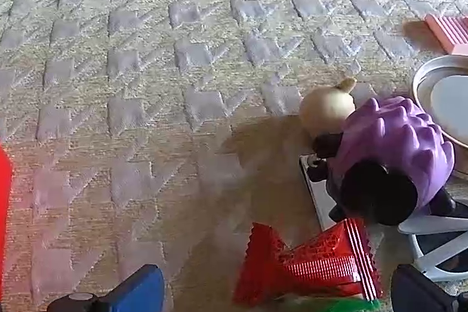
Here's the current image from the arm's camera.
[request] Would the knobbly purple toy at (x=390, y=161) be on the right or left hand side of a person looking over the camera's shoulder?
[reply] Right
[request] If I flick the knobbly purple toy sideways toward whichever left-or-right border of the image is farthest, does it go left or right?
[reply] Left
